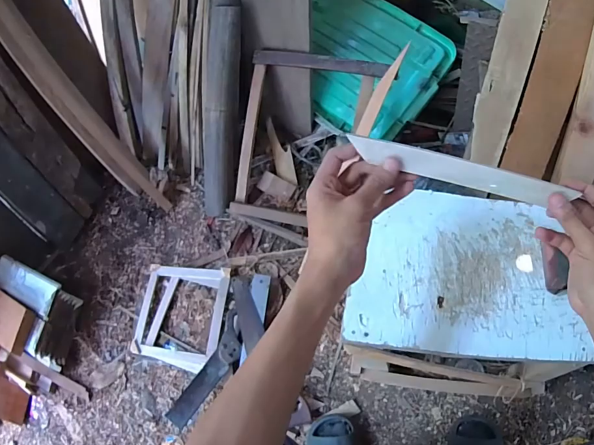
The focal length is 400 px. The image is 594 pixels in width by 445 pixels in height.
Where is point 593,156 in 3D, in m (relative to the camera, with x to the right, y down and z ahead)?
(0.615, -0.151, 0.670)

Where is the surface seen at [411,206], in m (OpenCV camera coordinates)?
(0.159, -0.023, 0.548)

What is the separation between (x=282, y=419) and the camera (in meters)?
0.296

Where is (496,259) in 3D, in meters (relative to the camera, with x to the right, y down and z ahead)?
(0.265, 0.048, 0.487)

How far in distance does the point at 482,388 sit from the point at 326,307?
1.888 ft

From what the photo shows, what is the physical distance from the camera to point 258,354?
30.6 cm

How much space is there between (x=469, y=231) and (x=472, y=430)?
420mm

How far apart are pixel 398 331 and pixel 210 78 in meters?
0.748

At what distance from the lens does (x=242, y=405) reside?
0.934 ft

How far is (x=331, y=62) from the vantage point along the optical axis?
89.1 cm

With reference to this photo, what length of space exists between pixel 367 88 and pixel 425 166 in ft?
2.005

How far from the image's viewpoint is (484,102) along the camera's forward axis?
30.07 inches

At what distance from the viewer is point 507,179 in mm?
326

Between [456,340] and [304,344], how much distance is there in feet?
0.768

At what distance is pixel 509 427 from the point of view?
0.648 meters

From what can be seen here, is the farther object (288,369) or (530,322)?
(530,322)

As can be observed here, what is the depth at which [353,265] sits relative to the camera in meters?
0.339

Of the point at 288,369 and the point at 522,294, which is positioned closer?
the point at 288,369

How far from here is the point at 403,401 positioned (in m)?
0.742

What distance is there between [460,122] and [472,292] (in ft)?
2.194
